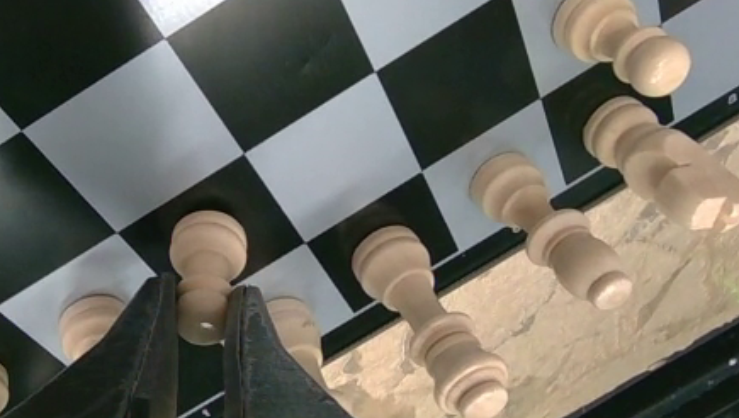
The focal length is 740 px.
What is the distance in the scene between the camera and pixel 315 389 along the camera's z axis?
0.294 feet

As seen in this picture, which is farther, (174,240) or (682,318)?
(682,318)

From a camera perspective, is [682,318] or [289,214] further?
[682,318]

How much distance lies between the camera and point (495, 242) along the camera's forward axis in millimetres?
201

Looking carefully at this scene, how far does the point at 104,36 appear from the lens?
0.122 metres

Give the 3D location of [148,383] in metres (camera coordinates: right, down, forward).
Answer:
(-0.027, 0.021, 0.088)

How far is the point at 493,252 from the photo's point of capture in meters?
0.204

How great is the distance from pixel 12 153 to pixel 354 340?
10.8 cm

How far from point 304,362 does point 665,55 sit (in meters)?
0.099

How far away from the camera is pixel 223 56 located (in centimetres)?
13.5

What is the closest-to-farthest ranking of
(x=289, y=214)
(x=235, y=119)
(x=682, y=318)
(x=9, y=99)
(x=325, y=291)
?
1. (x=9, y=99)
2. (x=235, y=119)
3. (x=289, y=214)
4. (x=325, y=291)
5. (x=682, y=318)

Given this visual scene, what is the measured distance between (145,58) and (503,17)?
75mm

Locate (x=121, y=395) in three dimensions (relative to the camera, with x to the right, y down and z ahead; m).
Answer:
(-0.029, 0.022, 0.083)

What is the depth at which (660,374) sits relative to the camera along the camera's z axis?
341 mm

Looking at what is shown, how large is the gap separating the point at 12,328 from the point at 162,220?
0.138ft

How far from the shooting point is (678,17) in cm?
17.9

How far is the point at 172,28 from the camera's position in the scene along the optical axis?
12.7 cm

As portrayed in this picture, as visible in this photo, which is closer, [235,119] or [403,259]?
[235,119]

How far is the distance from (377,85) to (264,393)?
3.30 inches

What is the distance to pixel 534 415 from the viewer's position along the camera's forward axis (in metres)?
0.305

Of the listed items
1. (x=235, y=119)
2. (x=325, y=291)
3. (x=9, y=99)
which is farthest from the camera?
(x=325, y=291)

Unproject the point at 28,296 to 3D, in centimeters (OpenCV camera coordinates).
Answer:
(-7.4, 1.9, 14.9)
